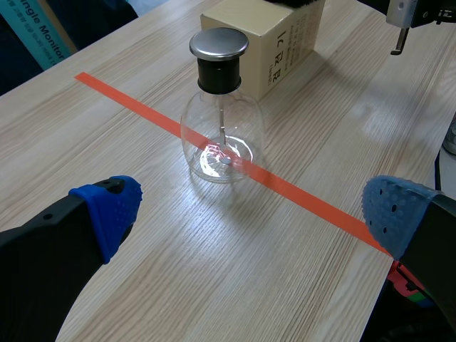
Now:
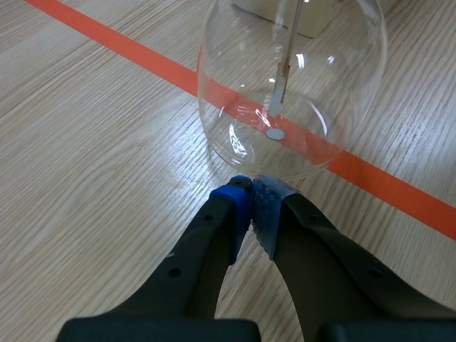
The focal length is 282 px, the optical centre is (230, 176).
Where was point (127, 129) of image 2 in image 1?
[146, 159]
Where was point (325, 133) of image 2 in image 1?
[252, 160]
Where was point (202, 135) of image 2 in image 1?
[186, 162]
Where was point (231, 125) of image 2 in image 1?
[201, 158]
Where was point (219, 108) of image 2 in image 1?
[196, 147]
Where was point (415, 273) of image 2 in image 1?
[288, 227]
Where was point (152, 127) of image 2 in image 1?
[160, 157]
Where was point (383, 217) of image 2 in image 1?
[277, 202]
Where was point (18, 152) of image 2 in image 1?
[89, 172]
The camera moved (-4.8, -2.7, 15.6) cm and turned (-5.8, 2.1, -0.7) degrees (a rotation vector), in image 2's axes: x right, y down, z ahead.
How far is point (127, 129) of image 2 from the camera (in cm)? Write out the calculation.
Match in image 1: (146, 159)
Lens distortion: small
With the camera's turn undone = (146, 159) rotated by (5.8, -2.1, 0.7) degrees = (134, 129)
Parallax in x = 134 − 127 = 7 px, too small to triangulate
Estimated depth ≈ 19.3 cm
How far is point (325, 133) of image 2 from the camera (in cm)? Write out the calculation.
Match in image 1: (252, 160)
Lens distortion: small
With the camera's turn undone = (252, 160) rotated by (5.8, -2.1, 0.7) degrees = (242, 131)
Parallax in x = 242 − 325 = -83 px
Pixels from centre = 242 − 230 = 12 px
Depth = (focal length × move right − pixels from centre × move ahead) / parallax = (282 × (-4.8) − 12 × 15.6) / (-83) = (-1353.6 − 187.2) / (-83) = -1540.8 / (-83) = 18.6 cm
